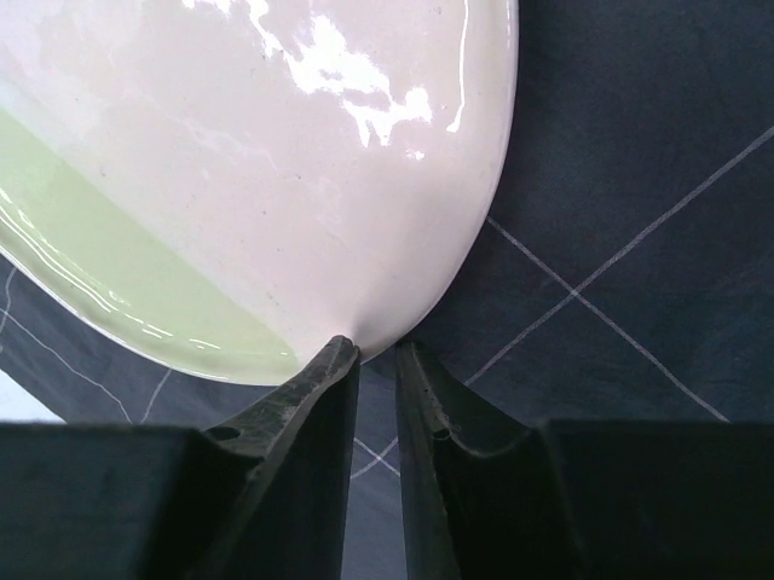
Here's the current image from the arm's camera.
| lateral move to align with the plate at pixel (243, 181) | 42 mm left |
